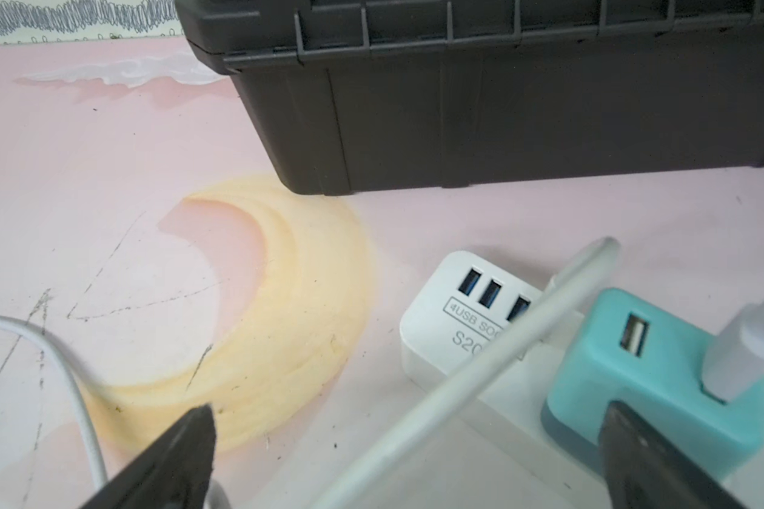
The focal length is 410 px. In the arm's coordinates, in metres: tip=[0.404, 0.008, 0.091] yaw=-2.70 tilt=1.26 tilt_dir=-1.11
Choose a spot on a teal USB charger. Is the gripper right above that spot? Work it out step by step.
Teal USB charger: at (649, 377)
Spot straight below the gripper: (415, 504)
Gap right in the image ~ 0.057 m
Gap up in the image ~ 0.009 m
Image right, in the arm's axes = (cos(yaw), sin(yaw)) = (cos(-2.70), sin(-2.70)) = (-0.904, -0.427)
Image up, in the arm's axes = (-sin(yaw), cos(yaw)) = (0.427, -0.904)
Move = gap right * image right + gap up * image up = 0.057 * (-0.904, -0.427) + 0.009 * (0.427, -0.904) = (-0.048, -0.032) m
Goal = tip + move = (0.404, 0.008) + (-0.048, -0.032) = (0.356, -0.024) m
Length of the move = sqrt((-0.048)**2 + (-0.032)**2) = 0.058 m
Lined up (within 0.02 m)? 0.058 >= 0.02, so no
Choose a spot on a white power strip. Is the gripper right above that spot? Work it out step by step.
White power strip: at (460, 337)
Spot straight below the gripper: (415, 504)
Gap right in the image ~ 0.019 m
Gap up in the image ~ 0.044 m
Image right, in the arm's axes = (cos(yaw), sin(yaw)) = (cos(-2.70), sin(-2.70)) = (-0.904, -0.427)
Image up, in the arm's axes = (-sin(yaw), cos(yaw)) = (0.427, -0.904)
Move = gap right * image right + gap up * image up = 0.019 * (-0.904, -0.427) + 0.044 * (0.427, -0.904) = (0.002, -0.048) m
Goal = tip + move = (0.404, 0.008) + (0.002, -0.048) = (0.406, -0.040) m
Length of the move = sqrt(0.002**2 + (-0.048)**2) = 0.048 m
Lined up (within 0.02 m)? 0.048 >= 0.02, so no
